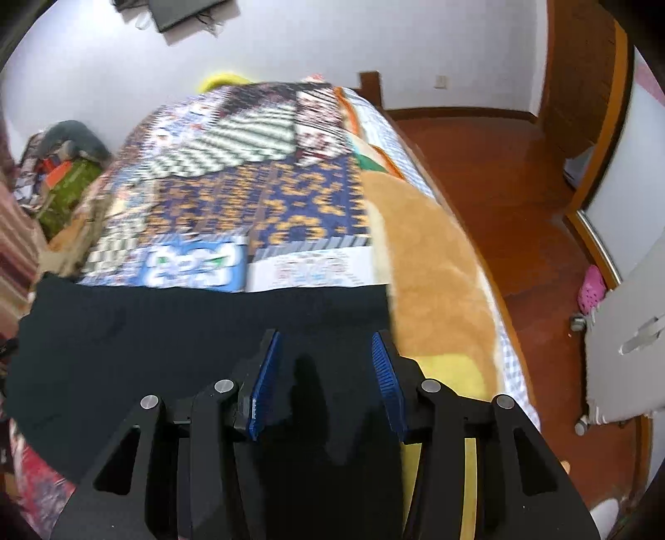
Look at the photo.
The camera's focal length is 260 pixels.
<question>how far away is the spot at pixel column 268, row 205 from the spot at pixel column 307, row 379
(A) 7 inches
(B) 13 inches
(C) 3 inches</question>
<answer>(A)</answer>
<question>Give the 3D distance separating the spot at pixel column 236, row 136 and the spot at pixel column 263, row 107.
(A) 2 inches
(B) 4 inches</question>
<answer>(B)</answer>
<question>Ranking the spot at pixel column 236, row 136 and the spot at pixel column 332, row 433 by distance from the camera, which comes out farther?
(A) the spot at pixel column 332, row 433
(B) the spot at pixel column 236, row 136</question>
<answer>(B)</answer>
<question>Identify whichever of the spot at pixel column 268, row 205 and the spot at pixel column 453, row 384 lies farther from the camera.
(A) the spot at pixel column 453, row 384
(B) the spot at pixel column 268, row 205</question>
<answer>(B)</answer>
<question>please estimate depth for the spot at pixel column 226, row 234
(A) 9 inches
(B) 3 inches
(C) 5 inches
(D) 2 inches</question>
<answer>(A)</answer>
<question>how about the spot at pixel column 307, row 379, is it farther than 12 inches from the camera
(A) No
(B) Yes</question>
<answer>(A)</answer>
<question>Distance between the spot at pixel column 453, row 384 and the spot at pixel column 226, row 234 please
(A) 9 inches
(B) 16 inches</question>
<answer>(A)</answer>
